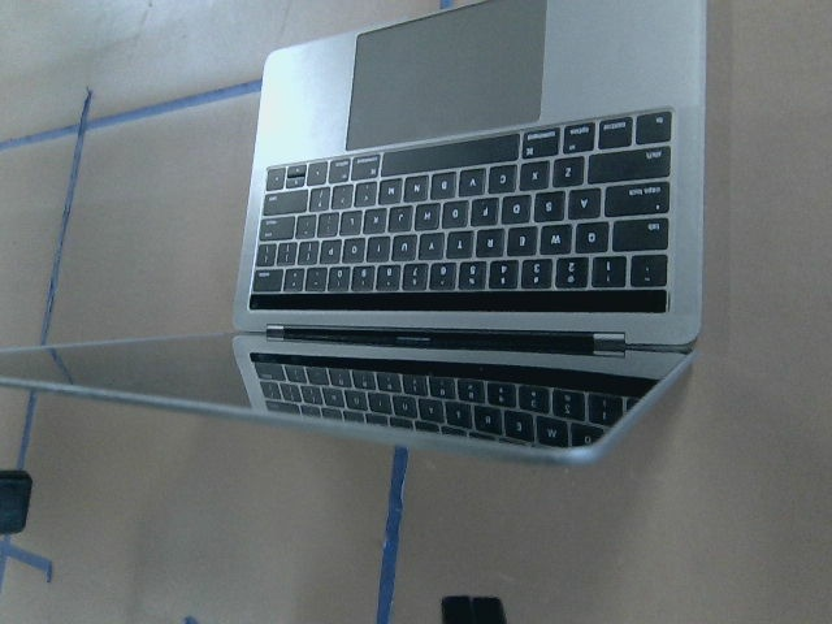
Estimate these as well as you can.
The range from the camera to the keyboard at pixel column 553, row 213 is 12.8 inches.
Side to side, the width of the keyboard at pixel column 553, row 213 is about 4.0 inches.
